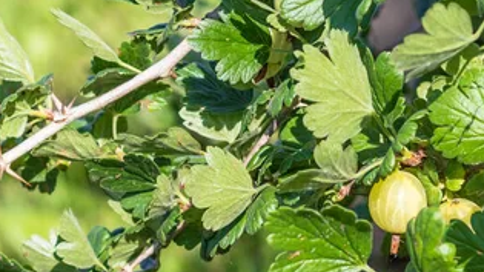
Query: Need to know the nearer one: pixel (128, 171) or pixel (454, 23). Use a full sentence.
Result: Of pixel (128, 171) and pixel (454, 23), the one in front from the camera's view is pixel (454, 23).
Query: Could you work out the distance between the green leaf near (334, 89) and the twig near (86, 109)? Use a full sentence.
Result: A string stretched from the green leaf near (334, 89) to the twig near (86, 109) would measure 8.1 centimetres.
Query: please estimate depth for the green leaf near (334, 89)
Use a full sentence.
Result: The green leaf near (334, 89) sits 44.1 centimetres from the camera.
